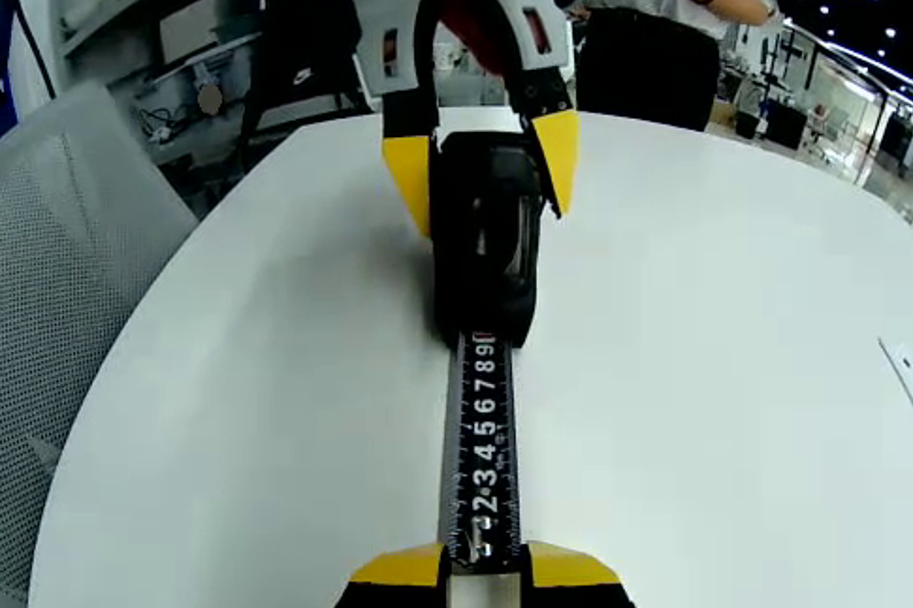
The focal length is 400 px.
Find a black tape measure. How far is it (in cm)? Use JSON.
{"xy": [480, 424], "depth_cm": 14.7}
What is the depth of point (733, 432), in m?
0.16
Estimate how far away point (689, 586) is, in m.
0.12
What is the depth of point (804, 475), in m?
0.14
